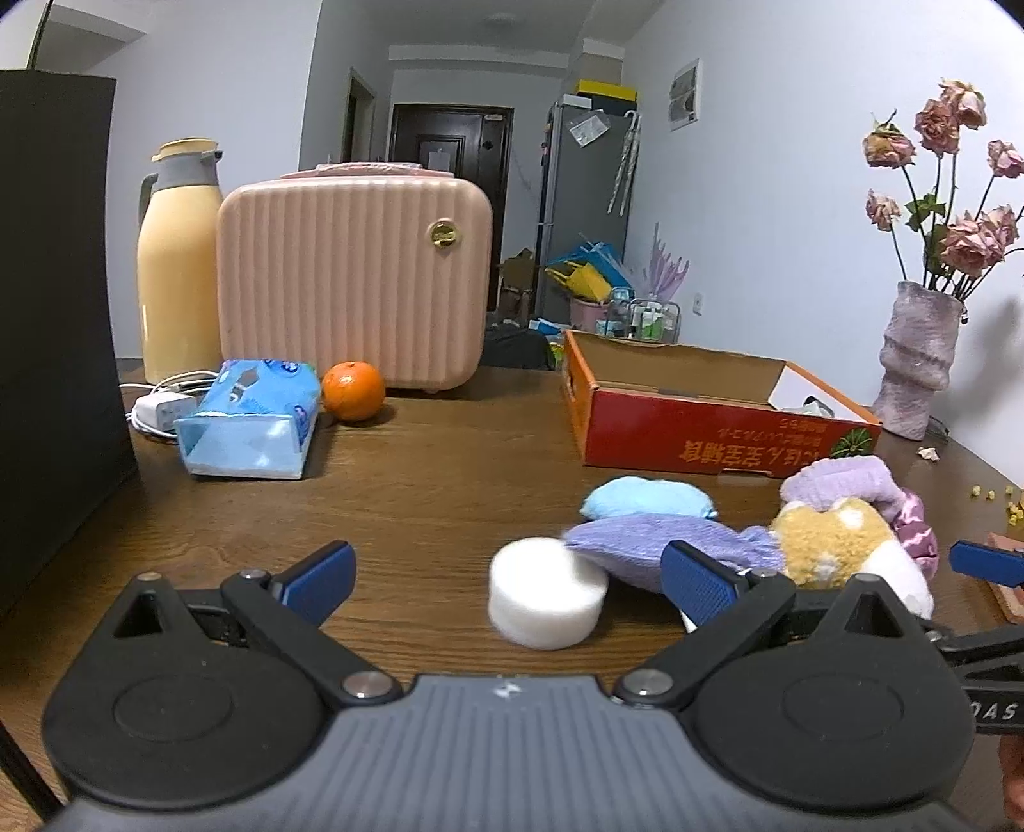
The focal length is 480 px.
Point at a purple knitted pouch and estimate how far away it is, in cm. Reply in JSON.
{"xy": [646, 544], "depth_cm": 21.6}
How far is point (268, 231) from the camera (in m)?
0.42
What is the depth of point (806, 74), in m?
0.93
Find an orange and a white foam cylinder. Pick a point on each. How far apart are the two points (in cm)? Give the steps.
Orange: pixel (352, 390), depth ~ 42.3 cm
White foam cylinder: pixel (544, 591), depth ~ 22.0 cm
Offset in the image plane ~ 19.6 cm
Depth offset = 42.3 - 22.0 = 20.3 cm
Distance = sqrt(offset in the image plane**2 + depth offset**2) = sqrt(19.6**2 + 20.3**2) = 28.2 cm
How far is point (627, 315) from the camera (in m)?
2.05
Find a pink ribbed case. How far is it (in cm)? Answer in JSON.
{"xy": [352, 282], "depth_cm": 45.3}
